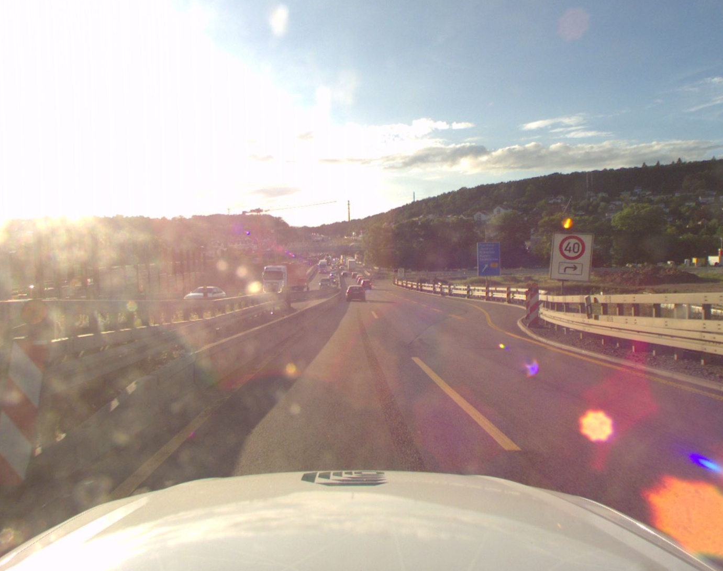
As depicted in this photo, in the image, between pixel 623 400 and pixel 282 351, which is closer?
pixel 623 400

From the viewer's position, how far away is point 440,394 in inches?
285

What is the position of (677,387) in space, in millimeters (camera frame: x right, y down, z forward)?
(4671, 1485, 7795)

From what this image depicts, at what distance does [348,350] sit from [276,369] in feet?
10.0

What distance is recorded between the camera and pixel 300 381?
27.5 feet

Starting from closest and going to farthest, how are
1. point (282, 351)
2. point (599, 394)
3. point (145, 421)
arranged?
point (145, 421)
point (599, 394)
point (282, 351)

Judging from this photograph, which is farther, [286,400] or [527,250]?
[527,250]

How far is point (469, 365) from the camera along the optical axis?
10035 millimetres

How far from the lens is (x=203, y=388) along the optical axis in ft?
23.8

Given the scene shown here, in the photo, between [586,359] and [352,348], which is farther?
[352,348]

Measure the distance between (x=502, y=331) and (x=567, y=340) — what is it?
3655 millimetres

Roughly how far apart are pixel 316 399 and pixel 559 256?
42.3 feet

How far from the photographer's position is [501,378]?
857 centimetres

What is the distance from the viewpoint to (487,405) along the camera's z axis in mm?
6482

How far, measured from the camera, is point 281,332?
45.6 ft

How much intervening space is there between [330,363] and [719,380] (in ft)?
21.0

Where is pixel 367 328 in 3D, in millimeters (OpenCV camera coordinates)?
(208, 1514, 18063)

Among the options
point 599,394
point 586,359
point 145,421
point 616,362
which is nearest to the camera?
point 145,421

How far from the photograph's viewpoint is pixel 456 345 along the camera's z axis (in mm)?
13108

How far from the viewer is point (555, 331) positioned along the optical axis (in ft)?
54.8

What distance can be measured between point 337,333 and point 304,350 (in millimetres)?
4150

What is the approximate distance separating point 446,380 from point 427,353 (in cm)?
326

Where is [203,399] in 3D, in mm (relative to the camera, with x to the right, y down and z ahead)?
(-2164, 1540, 6854)
